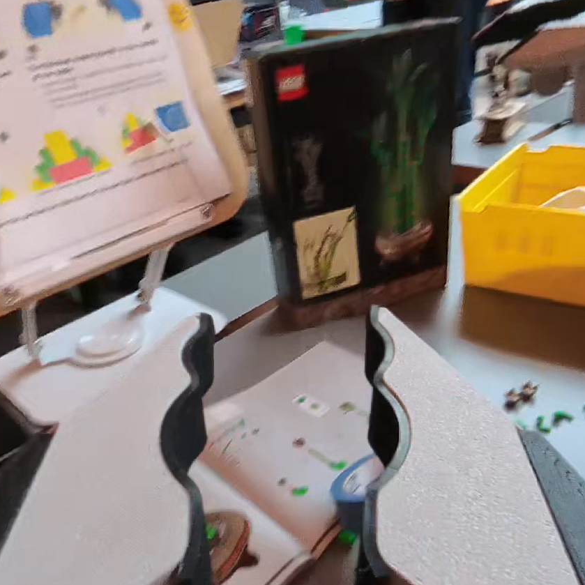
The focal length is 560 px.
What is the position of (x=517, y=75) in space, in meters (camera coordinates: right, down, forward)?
(0.401, -0.372, 1.056)

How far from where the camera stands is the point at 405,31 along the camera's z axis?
0.527m

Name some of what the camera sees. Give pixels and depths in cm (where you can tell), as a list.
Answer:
- open instruction booklet [275,457]: 43.3 cm
- blue tape roll [355,486]

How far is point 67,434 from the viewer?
91mm

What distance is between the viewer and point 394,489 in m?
0.079

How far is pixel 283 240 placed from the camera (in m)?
0.562

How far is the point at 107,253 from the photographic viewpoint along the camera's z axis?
1.596 feet

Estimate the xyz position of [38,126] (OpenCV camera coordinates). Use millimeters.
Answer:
(-204, -129, 476)

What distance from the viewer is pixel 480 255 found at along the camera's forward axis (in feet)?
2.037

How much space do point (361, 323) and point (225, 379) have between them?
16.2cm

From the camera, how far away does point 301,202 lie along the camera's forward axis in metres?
0.552

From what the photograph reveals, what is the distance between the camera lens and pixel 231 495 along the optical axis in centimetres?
40.4
